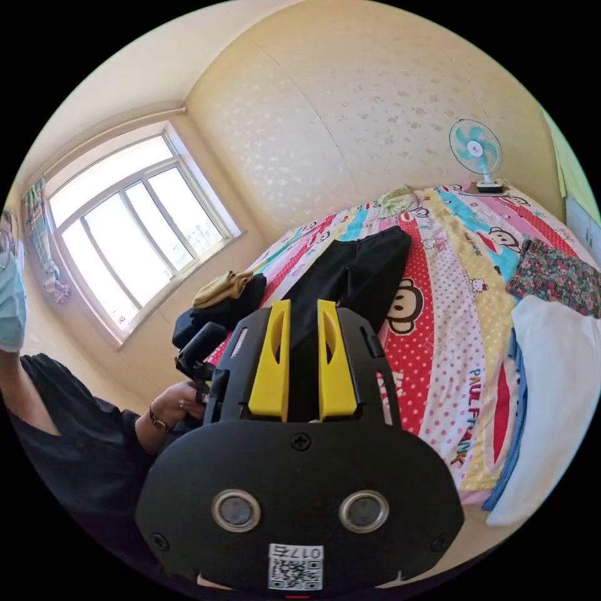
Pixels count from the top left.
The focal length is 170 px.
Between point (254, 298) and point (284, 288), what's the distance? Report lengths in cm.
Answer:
15.1
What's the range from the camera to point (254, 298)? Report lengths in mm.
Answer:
817
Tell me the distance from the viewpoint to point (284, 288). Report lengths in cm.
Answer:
83.3
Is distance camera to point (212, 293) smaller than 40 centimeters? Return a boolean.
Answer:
False
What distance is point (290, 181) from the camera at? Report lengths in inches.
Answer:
59.9
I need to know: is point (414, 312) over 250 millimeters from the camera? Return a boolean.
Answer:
True
